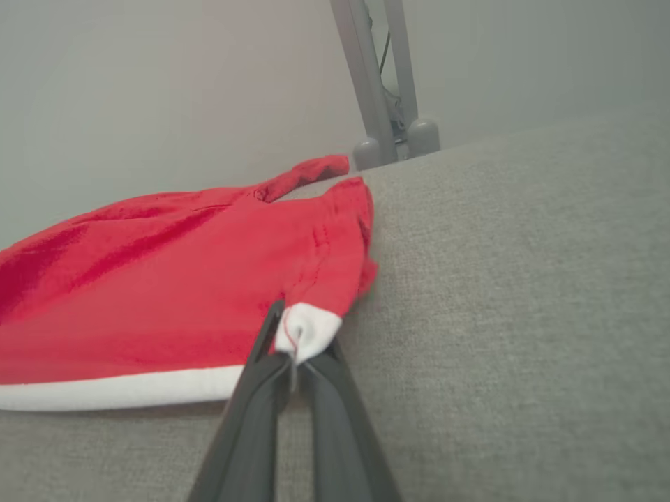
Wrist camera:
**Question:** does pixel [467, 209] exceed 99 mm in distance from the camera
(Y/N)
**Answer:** Y

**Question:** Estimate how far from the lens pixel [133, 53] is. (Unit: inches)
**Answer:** 16.6 in

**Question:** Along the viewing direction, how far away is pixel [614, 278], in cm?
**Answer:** 12.8 cm

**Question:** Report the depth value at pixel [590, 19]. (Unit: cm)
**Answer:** 40.4 cm

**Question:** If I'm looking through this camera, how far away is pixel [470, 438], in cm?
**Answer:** 10.5 cm

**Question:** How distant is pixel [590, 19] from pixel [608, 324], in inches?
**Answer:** 17.1 in

